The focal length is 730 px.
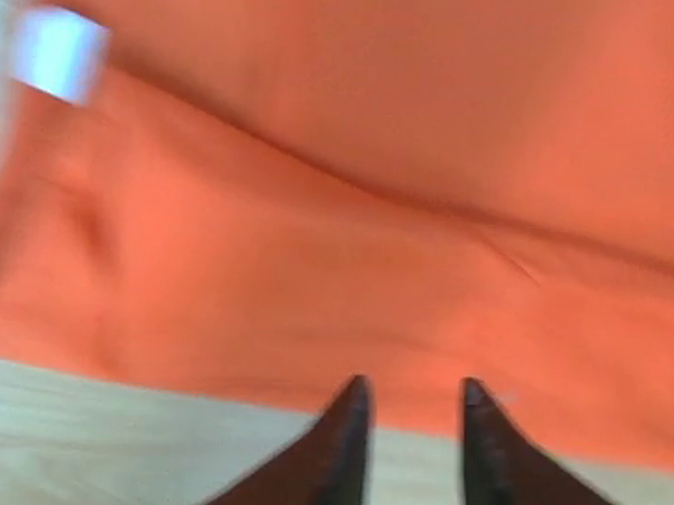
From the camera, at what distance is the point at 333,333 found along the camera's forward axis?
0.30 metres

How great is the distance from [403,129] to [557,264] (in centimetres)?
9.2

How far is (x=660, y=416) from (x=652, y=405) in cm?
1.1

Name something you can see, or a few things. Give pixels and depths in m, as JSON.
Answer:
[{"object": "shirt", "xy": [556, 127], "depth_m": 0.281}]

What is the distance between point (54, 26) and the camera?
241mm

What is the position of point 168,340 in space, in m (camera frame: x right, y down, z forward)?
(-0.065, 0.035, 0.288)

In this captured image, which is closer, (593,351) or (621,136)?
(621,136)

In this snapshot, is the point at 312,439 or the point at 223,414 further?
the point at 223,414

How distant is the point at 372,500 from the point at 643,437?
0.15 metres

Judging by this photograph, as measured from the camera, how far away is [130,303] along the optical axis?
0.917 feet

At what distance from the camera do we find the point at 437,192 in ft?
0.93

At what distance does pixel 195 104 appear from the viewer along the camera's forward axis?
0.840 ft

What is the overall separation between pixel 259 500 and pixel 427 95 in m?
0.21

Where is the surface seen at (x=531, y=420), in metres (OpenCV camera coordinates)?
(0.094, 0.081, 0.338)

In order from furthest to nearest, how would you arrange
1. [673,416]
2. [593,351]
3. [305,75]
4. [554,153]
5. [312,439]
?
[673,416] → [593,351] → [554,153] → [305,75] → [312,439]

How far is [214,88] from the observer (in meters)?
0.26

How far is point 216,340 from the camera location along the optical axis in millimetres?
292

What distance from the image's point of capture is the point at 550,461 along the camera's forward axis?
0.09 metres
